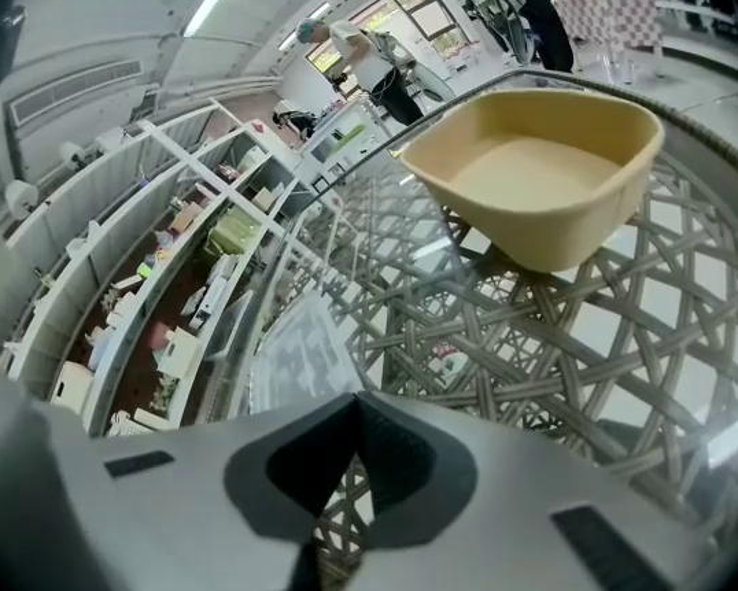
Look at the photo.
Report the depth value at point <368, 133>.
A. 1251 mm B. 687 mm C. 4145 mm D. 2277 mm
A
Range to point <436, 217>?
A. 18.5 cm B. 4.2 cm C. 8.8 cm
A
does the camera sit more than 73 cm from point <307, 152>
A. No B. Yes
B
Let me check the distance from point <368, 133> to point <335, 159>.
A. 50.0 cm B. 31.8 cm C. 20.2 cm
B
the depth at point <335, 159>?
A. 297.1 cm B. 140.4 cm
B
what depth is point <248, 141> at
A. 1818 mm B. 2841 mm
A
